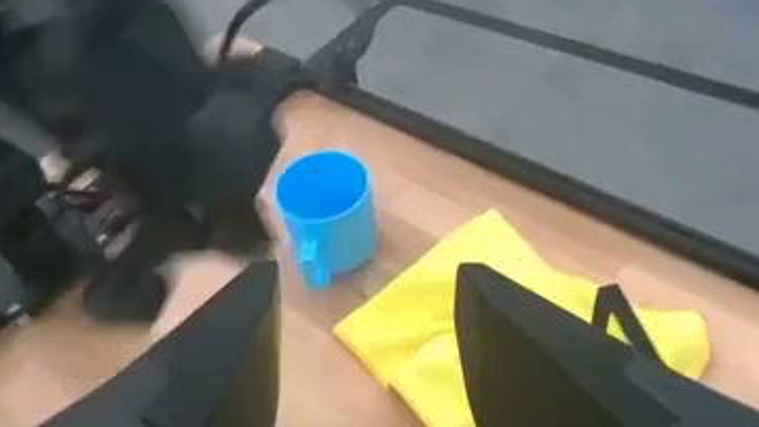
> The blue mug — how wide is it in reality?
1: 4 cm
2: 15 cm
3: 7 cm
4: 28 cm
3
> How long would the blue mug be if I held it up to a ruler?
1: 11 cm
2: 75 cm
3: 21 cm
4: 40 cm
1
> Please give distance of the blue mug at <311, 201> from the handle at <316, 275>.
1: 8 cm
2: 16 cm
1
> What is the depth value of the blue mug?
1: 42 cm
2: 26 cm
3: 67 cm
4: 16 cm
3
